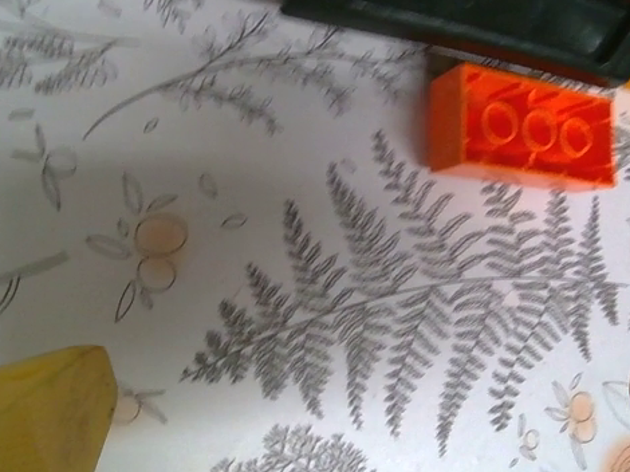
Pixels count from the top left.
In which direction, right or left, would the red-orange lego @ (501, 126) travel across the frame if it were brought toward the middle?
left

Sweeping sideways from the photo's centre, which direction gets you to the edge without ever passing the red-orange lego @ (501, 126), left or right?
left

